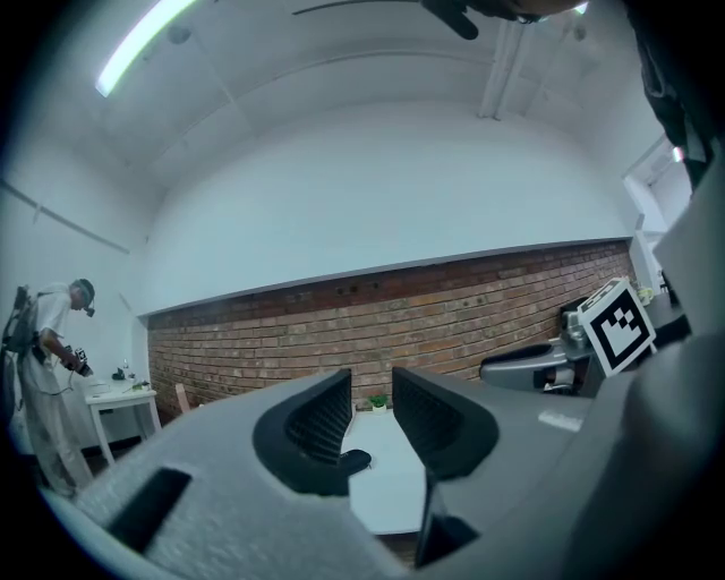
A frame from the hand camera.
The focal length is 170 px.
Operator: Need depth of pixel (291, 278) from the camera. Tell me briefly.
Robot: The camera is 794 millimeters from pixel (291, 278).
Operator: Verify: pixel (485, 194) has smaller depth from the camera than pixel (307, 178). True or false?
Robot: true
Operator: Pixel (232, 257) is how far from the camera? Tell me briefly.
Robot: About 871 millimeters.
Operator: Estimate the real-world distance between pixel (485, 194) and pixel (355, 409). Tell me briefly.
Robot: 1353 millimeters
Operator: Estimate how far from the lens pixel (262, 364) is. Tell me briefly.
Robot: Pixel (262, 364) sits about 852 millimeters away.
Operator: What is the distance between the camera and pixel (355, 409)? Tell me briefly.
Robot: That's 750 millimeters.
